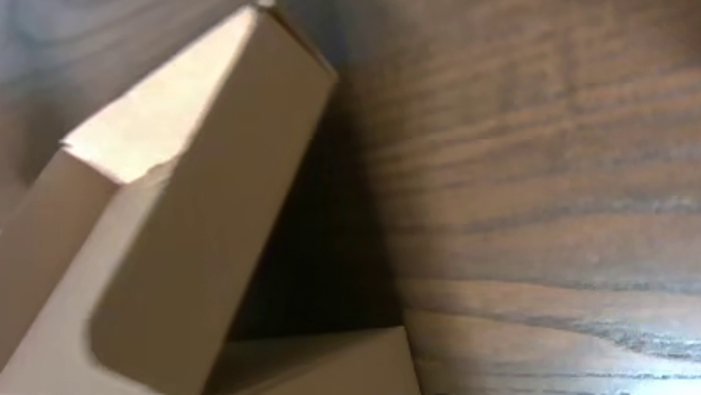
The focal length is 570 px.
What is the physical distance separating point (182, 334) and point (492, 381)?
0.362ft

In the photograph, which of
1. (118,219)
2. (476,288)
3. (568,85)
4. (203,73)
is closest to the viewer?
(568,85)

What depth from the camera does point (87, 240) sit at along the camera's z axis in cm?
34.1

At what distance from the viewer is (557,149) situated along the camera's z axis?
0.582ft

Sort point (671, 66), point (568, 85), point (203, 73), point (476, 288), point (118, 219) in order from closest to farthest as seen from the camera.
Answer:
point (671, 66) < point (568, 85) < point (476, 288) < point (203, 73) < point (118, 219)

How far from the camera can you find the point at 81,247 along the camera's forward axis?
337 mm

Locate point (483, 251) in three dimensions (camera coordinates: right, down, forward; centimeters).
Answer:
(4.8, 1.9, 20.1)

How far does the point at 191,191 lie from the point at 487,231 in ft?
0.324

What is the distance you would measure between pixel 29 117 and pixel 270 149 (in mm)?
346

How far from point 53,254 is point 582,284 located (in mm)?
279

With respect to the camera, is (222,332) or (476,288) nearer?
(222,332)

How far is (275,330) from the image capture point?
29.0 centimetres

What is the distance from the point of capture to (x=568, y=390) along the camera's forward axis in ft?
0.601

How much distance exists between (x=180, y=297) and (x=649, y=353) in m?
0.141

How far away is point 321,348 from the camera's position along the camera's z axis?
22.2 cm

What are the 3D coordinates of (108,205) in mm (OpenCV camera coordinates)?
(-139, 5, 352)

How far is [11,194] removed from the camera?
0.517m

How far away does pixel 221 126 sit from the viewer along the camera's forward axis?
0.627ft

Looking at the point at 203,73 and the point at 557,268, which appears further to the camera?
the point at 203,73

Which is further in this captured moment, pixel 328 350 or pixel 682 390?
pixel 328 350

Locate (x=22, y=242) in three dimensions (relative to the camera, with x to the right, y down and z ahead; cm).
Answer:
(-17.0, 2.4, 32.1)

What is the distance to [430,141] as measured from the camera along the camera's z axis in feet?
0.695
